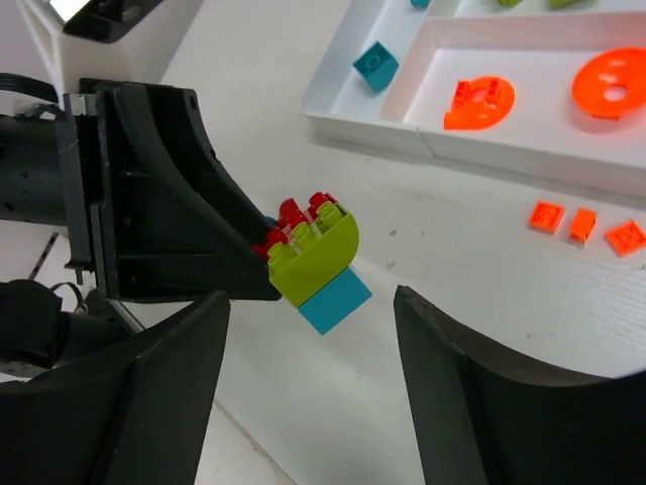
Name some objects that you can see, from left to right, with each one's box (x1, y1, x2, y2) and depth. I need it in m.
1. white divided tray: [303, 0, 646, 196], 0.295 m
2. orange plastic toy part: [444, 77, 515, 130], 0.297 m
3. orange plastic toy part: [529, 201, 564, 233], 0.255 m
4. small orange toy brick: [570, 209, 597, 244], 0.234 m
5. orange plastic toy part: [572, 47, 646, 120], 0.251 m
6. orange plastic toy part: [606, 220, 646, 257], 0.230 m

